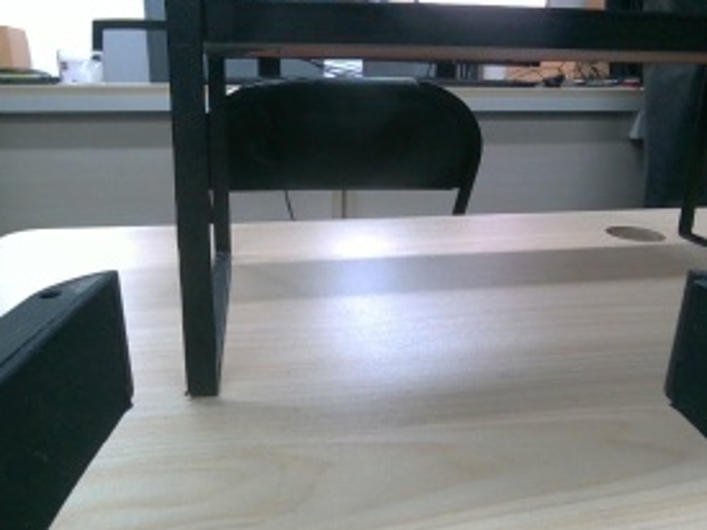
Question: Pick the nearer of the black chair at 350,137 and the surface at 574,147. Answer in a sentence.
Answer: Looking at the black chair at 350,137 and the surface at 574,147, the camera sits closer to the black chair at 350,137.

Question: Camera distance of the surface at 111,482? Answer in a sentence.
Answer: The depth of the surface at 111,482 is 22.0 centimeters.

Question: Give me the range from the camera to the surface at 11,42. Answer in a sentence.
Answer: The range from the camera to the surface at 11,42 is 319.8 centimeters.

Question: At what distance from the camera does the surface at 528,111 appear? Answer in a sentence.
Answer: The estimated depth of the surface at 528,111 from the camera is 153.9 centimeters.

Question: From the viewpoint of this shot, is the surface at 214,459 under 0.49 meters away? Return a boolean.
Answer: true

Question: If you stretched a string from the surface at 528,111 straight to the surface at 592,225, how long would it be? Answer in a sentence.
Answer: The Euclidean distance from the surface at 528,111 to the surface at 592,225 measures 103.4 centimeters.

